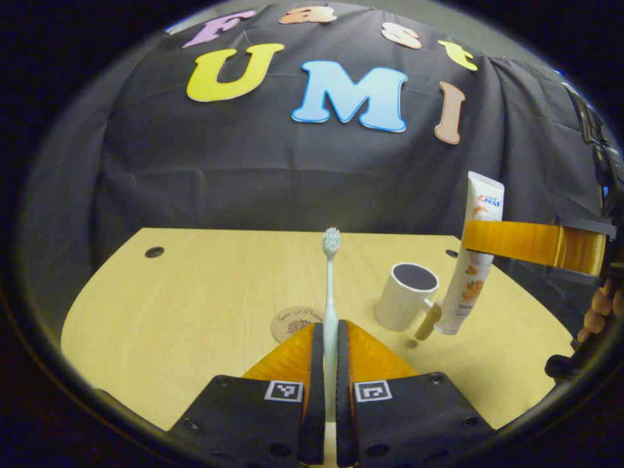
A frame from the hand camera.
Depth to point (273,376), please. Answer in inches. Reply in plain English.
Point (273,376) lies at roughly 2.9 in from the camera.
I need the actual distance from point (273,376) to the light wooden table at (200,305), not the on-screen one. Answer in inches. Reply in plain English.
Point (273,376) and the light wooden table at (200,305) are 11.1 in apart.
How far off is the light wooden table at (200,305) from whoever took this picture (inches)? Reply in plain English.
From the lens, the light wooden table at (200,305) is about 11.5 in away.
What's the camera's distance to the round wooden coaster at (291,320) (inches)? Reply in plain English.
Along the camera's viewing axis, the round wooden coaster at (291,320) is 11.0 in out.
Which is further into the scene, point (470,335) or point (348,144)? Reply in plain English.
When point (470,335) and point (348,144) are compared by camera distance, the farther is point (348,144).
If I drew a straight line from the round wooden coaster at (291,320) to point (386,379), how long would it be (inches)? Reply in plain English.
The actual distance between the round wooden coaster at (291,320) and point (386,379) is close to 9.4 in.
Which of point (428,121) or the white cup at (405,304) is the shorter distance from the camera? Reply in plain English.
Depth-wise, of point (428,121) and the white cup at (405,304), the nearer is the white cup at (405,304).
